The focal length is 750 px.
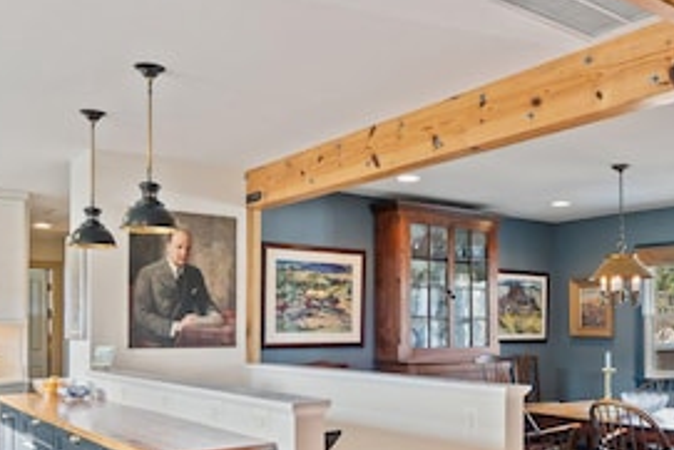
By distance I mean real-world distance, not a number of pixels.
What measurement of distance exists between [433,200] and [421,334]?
1.25m

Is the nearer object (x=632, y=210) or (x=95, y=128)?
(x=95, y=128)

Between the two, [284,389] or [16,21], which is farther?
[284,389]

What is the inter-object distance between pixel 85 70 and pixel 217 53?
0.64 metres

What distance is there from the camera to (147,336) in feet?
16.4

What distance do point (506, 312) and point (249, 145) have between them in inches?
150

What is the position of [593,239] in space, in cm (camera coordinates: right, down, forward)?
(265, 15, 751)

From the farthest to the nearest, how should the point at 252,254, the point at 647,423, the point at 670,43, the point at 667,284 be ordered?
the point at 667,284 > the point at 252,254 > the point at 647,423 > the point at 670,43

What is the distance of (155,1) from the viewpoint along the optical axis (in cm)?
277

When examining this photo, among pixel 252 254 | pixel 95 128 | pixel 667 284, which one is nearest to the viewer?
pixel 95 128

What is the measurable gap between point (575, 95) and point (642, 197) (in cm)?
369

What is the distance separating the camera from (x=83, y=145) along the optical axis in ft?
16.0

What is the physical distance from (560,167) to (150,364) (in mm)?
3077

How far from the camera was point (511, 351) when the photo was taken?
7.51m

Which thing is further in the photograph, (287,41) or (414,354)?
(414,354)

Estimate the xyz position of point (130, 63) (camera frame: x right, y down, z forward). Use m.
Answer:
(-0.83, -0.65, 3.40)

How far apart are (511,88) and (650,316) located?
4.48m

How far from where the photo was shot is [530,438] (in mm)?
4654

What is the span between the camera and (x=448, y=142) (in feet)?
12.1

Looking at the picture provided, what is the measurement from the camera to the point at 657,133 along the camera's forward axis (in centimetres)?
419

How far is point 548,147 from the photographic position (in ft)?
15.4

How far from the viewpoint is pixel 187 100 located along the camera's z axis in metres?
3.90

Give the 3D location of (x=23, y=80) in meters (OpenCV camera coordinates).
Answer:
(-1.35, -0.61, 3.66)
